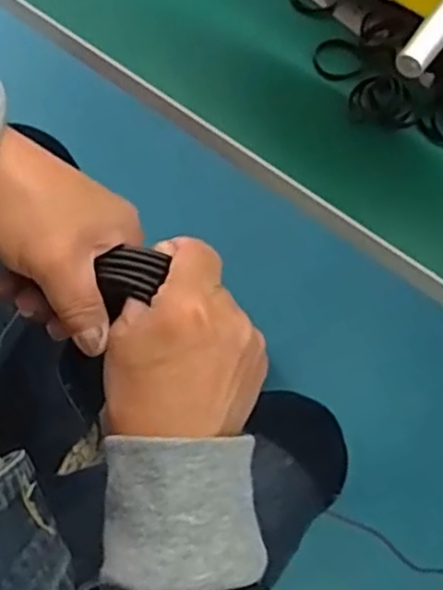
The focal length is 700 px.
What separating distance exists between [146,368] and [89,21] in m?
0.255

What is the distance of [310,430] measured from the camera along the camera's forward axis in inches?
23.47

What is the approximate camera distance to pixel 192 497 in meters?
0.285

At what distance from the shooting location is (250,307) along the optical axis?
3.498ft

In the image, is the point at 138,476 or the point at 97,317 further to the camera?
the point at 97,317

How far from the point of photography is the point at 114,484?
11.53 inches

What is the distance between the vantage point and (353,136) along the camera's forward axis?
38.3 cm

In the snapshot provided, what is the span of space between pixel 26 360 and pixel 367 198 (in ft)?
1.413

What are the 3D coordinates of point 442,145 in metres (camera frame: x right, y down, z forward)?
(0.117, -0.080, 0.382)

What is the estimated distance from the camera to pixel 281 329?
107.0 cm

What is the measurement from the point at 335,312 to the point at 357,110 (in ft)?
2.232

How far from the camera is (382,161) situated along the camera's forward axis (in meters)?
0.382

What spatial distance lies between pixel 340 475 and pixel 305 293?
46.3cm

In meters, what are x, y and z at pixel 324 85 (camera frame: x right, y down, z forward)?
(0.056, -0.116, 0.387)

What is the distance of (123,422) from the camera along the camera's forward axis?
0.300 meters

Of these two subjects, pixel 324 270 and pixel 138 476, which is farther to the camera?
pixel 324 270

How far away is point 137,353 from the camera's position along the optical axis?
0.294m

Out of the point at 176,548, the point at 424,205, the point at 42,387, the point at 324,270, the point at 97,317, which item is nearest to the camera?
the point at 176,548

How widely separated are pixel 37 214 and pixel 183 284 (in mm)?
70

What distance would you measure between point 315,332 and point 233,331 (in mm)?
775

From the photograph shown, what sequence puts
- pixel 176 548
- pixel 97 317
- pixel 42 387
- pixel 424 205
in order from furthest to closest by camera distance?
pixel 42 387, pixel 424 205, pixel 97 317, pixel 176 548

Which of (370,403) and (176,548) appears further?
(370,403)

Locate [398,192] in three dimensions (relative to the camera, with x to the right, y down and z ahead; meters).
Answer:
(0.094, -0.056, 0.384)
